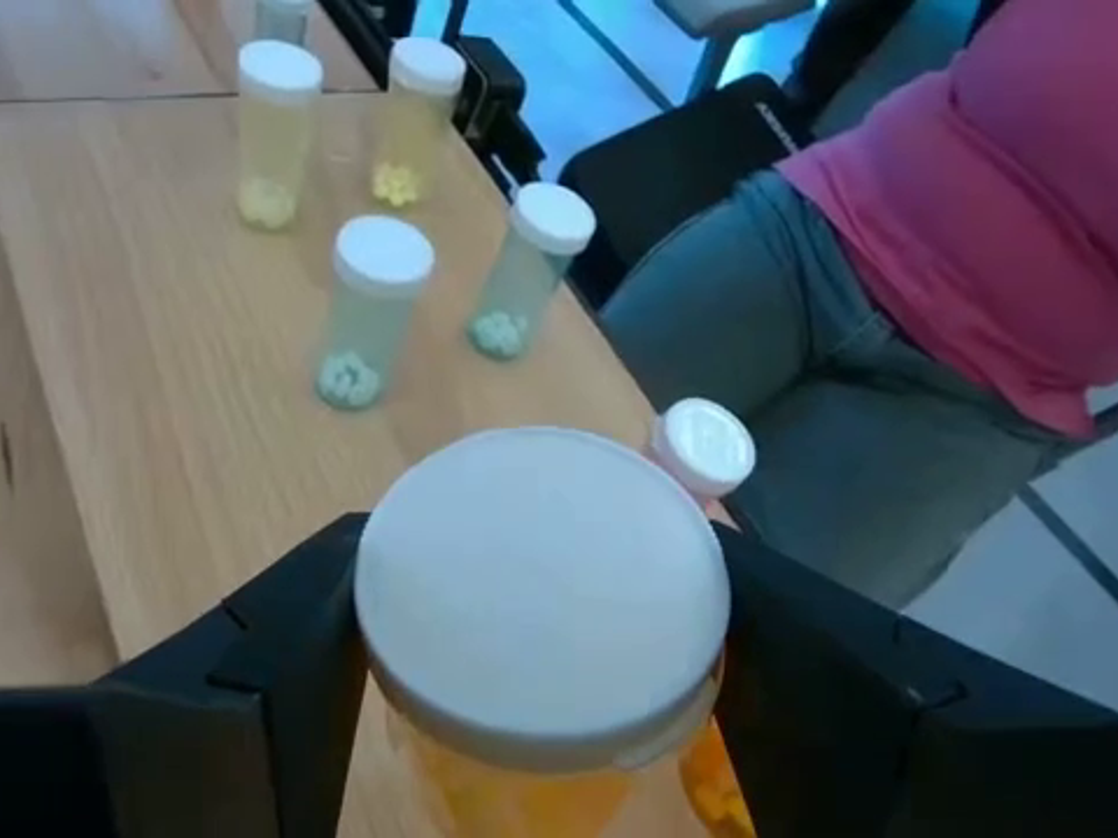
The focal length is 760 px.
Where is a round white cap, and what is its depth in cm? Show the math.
Position in the image: (543, 573)
Endpoints: (357, 600), (727, 600)
Size in the image = 727 - 357 = 370 px
Real size ≈ 4.3 cm
Depth = focal length · real size / size in the image = 760 · 4.3 / 370 = 8.8 cm
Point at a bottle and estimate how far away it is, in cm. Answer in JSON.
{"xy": [553, 222], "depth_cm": 23.4}
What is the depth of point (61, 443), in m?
0.213
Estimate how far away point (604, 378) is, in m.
0.289
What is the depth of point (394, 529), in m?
0.095
